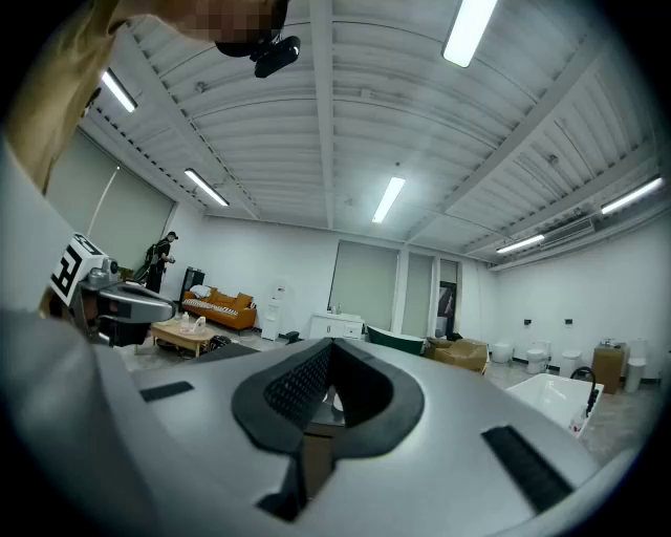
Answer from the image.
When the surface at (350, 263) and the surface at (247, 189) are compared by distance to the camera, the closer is the surface at (247, 189).
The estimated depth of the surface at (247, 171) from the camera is 2.29 metres.
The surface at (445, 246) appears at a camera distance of 3.56 metres.
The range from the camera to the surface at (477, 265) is 3.66 metres.
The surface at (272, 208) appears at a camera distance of 3.52 metres.
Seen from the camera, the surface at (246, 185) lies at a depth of 2.70 metres.
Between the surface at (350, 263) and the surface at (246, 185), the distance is 2.85 metres.
